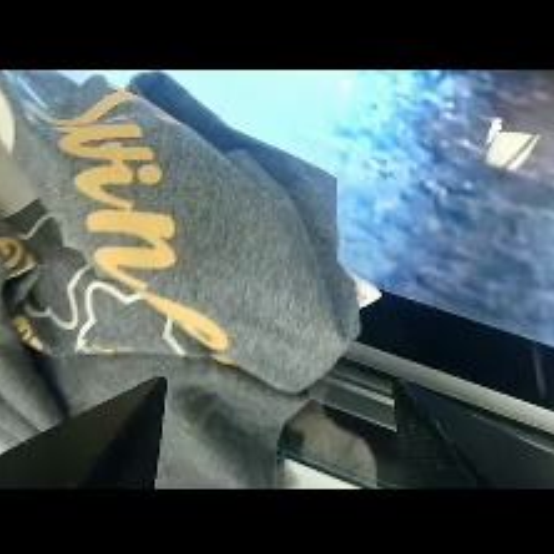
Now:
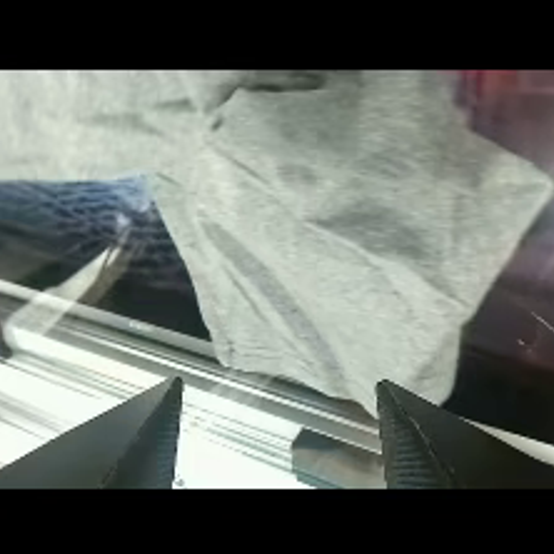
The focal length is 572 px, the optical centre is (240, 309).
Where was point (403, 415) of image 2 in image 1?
on the gripper
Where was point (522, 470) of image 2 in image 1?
on the gripper
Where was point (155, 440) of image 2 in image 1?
on the gripper
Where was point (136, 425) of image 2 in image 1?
on the gripper
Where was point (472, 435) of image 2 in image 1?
on the gripper
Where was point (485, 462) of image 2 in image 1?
on the gripper
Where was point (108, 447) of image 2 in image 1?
on the gripper
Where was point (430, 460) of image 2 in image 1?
on the gripper
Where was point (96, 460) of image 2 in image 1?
on the gripper
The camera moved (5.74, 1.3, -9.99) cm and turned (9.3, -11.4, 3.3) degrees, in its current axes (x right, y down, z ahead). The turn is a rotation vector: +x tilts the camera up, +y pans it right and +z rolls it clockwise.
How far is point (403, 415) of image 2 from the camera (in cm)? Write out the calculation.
Match in image 1: it moves with the camera, so can't triangulate
Estimated depth ≈ 14.8 cm
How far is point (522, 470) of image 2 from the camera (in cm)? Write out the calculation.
Match in image 1: it moves with the camera, so can't triangulate
Estimated depth ≈ 10.8 cm
